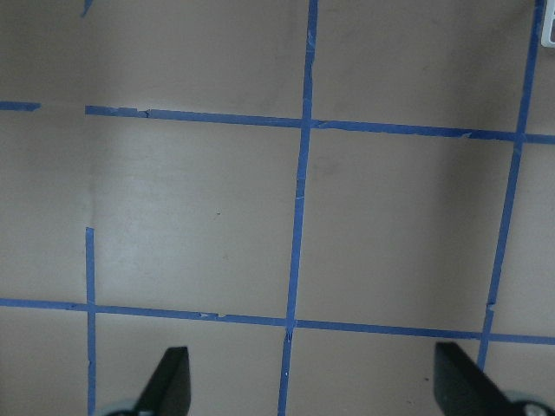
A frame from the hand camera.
The surface at column 260, row 207 appears at a camera distance of 47.0 cm.
Comparing the surface at column 478, row 94 with the surface at column 38, row 334, the object at greater depth is the surface at column 38, row 334.
Going straight from the surface at column 453, row 264 to the surface at column 260, row 207 covers 23.6 cm.
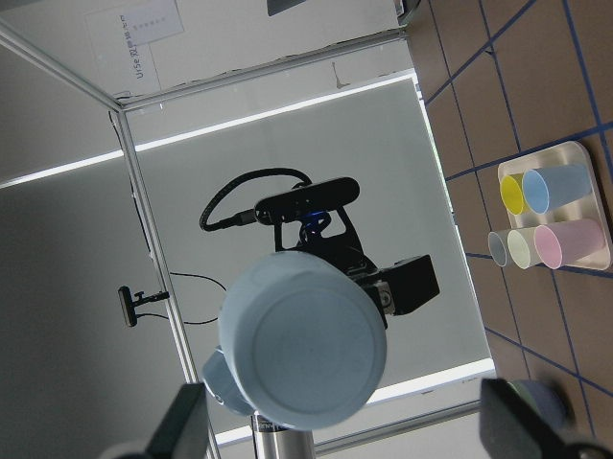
The surface at column 341, row 116 appears at a camera distance of 249.1 cm.
Comparing the surface at column 46, row 168 with the surface at column 439, row 412, the object at greater depth is the surface at column 46, row 168.
Going straight from the surface at column 84, row 268 to the surface at column 439, row 412 covers 201.0 cm.
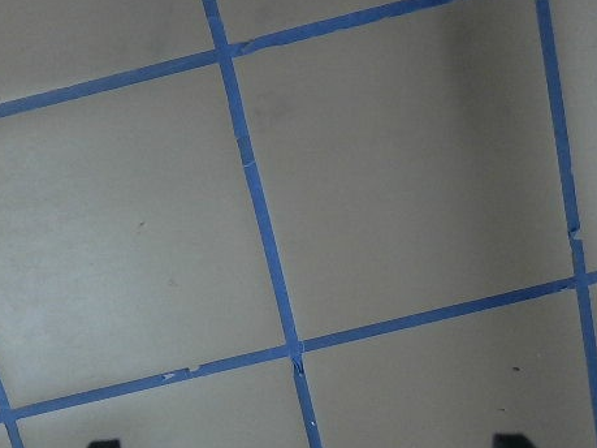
The surface at column 44, row 250 appears at a camera distance of 46.6 cm.
Going straight from the surface at column 184, row 160 to the surface at column 284, row 409 covers 22.2 cm.
